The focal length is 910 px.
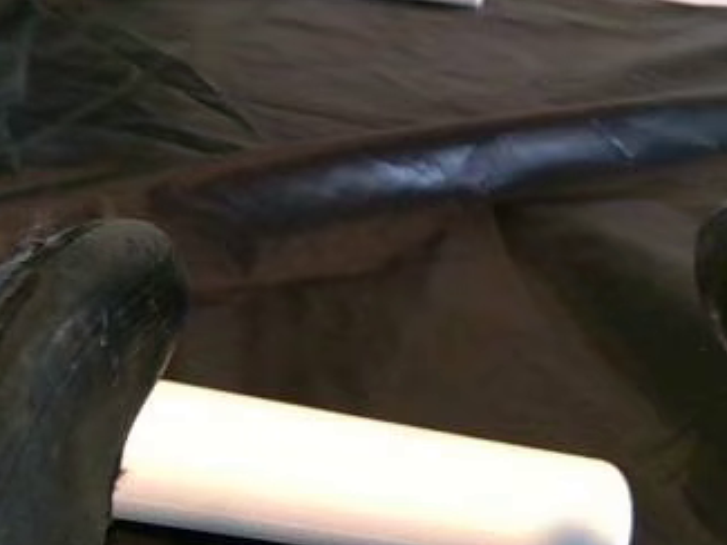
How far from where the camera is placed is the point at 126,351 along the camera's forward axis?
0.278ft

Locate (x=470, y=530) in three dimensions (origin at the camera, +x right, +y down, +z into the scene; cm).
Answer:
(2.1, 4.9, 18.1)

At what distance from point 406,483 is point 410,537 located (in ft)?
0.033

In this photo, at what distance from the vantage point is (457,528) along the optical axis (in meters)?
0.181

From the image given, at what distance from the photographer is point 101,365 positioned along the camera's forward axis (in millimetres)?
79

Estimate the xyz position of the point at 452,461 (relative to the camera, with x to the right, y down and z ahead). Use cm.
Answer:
(1.8, 3.7, 18.5)

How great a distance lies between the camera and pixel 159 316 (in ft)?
0.309

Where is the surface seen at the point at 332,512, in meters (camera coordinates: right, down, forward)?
(-0.006, 0.045, 0.180)

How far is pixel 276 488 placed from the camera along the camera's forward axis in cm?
17.8

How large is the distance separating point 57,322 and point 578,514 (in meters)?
0.134

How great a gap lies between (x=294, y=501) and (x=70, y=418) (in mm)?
110

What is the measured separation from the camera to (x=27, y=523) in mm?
69

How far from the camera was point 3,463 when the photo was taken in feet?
0.213

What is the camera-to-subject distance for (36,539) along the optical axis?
0.229 ft

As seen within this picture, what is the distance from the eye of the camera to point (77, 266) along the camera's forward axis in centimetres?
8.0
